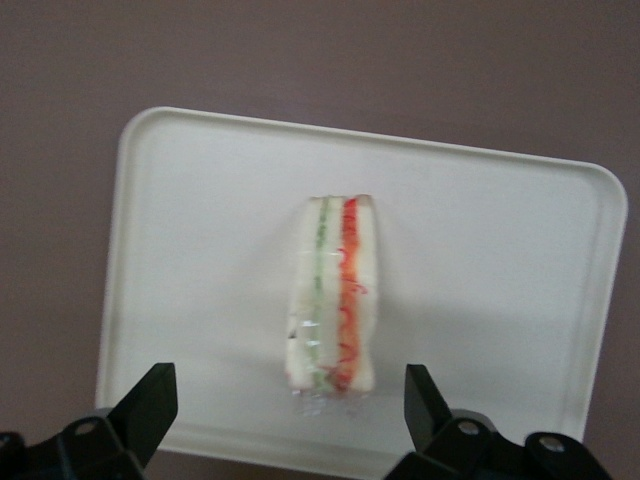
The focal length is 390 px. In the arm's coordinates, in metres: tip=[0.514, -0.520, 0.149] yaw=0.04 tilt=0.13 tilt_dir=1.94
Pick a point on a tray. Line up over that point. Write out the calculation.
Tray: at (498, 242)
Going straight down, the gripper lands at: (308, 322)
Offset right in the picture ~ 0.142 m
Offset up in the picture ~ 0.046 m
Picture right, in the arm's axes = (cos(yaw), sin(yaw)) = (cos(0.04), sin(0.04)) = (0.999, 0.040)
Picture up, in the arm's axes = (-sin(yaw), cos(yaw)) = (-0.040, 0.999)
Move = offset right * picture right + offset up * picture up = 0.142 * (0.999, 0.040) + 0.046 * (-0.040, 0.999) = (0.140, 0.052) m
Goal = tip + move = (0.514, -0.520) + (0.140, 0.052) = (0.654, -0.468) m
Length of the move = sqrt(0.140**2 + 0.052**2) = 0.149 m
Lined up already (within 0.02 m)? 0.149 >= 0.02, so no
